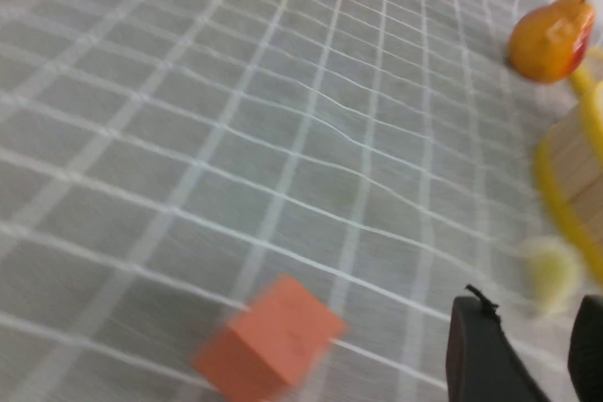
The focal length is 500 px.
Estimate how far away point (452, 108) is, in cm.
47.1
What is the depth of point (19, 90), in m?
0.249
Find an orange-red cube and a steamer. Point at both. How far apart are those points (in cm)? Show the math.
Orange-red cube: pixel (272, 337), depth ≈ 17.5 cm
Steamer: pixel (601, 207), depth ≈ 35.4 cm
Gap in the image plane ≈ 21.2 cm
Depth gap = 35.4 − 17.5 = 17.9 cm
Total distance = √(gap in the image plane² + depth gap²) = √(21.2² + 17.9²) = 27.7 cm
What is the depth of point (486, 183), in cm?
41.6
